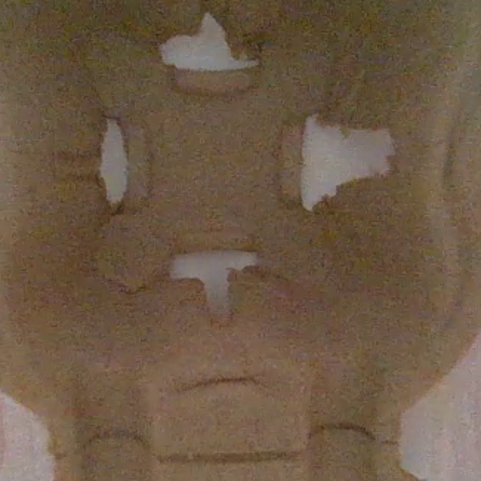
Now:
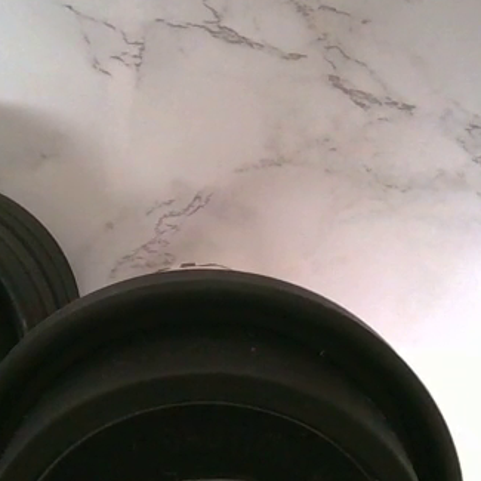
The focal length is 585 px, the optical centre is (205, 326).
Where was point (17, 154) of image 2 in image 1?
out of view
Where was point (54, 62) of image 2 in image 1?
out of view
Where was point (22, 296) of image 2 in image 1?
out of view
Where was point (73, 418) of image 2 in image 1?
moved
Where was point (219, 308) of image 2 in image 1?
out of view
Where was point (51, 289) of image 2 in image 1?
out of view
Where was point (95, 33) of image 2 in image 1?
out of view
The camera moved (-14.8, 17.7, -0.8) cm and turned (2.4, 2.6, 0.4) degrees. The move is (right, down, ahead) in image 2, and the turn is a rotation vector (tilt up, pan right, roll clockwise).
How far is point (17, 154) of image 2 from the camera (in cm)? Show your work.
Same point in image 1: out of view, so can't triangulate
Depth: about 18.8 cm
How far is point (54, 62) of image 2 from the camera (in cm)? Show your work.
Same point in image 1: out of view, so can't triangulate
Depth: about 18.1 cm
